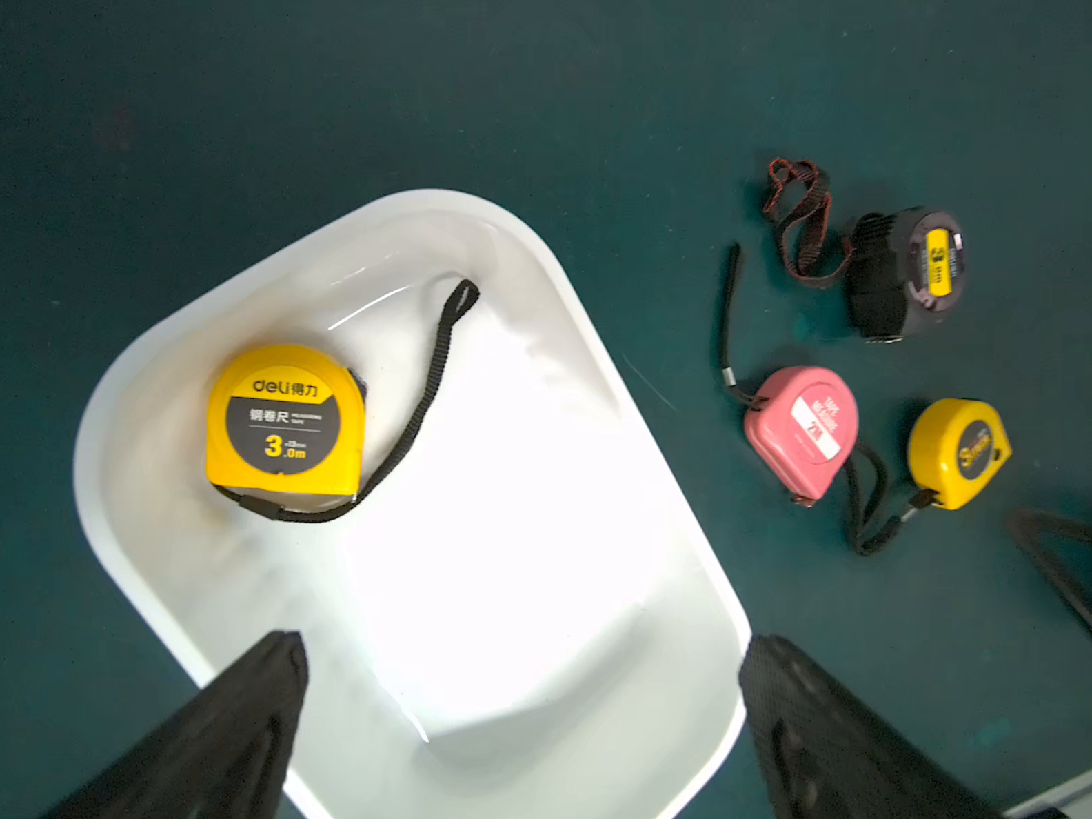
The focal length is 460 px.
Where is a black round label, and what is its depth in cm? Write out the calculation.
Pixel: (976, 440)
Edges: (971, 479), (979, 421)
Span in the image = √((979 - 971)² + (479 - 421)²) = 59 px
True span ≈ 3.3 cm
Distance from the camera = focal length × true span / span in the image = 460 × 3.3 / 59 = 25.7 cm
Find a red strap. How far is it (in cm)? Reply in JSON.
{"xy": [811, 214], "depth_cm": 25.5}
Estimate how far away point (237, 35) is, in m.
0.19
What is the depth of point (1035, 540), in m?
0.33
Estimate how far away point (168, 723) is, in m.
0.07
